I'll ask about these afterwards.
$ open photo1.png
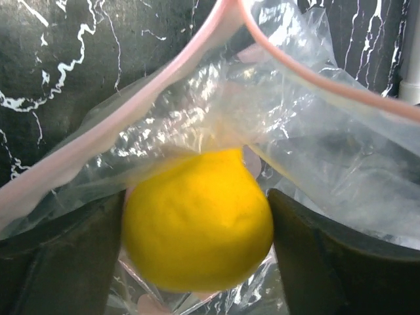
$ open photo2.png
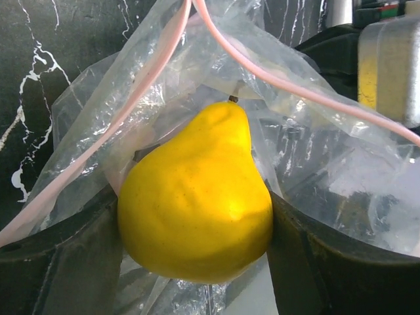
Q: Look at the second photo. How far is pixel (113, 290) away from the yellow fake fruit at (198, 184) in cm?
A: About 5.5 cm, straight-line.
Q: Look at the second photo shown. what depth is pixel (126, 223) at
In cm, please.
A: It's roughly 11.1 cm from the lens.
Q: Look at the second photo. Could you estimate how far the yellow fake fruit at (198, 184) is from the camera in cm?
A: Its depth is about 10.9 cm.
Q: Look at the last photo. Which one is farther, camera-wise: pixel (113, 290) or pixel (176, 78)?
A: Looks like pixel (176, 78).
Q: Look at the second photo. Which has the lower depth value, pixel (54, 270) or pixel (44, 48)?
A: Pixel (54, 270), it seems.
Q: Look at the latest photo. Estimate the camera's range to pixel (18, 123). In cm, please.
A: 13.0 cm, roughly.
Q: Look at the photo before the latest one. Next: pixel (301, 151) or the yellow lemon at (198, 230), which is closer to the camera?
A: The yellow lemon at (198, 230) is nearer the lens.
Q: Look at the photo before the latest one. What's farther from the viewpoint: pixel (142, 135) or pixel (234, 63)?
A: My answer is pixel (234, 63).
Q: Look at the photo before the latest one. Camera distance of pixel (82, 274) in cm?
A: It's about 9.3 cm away.
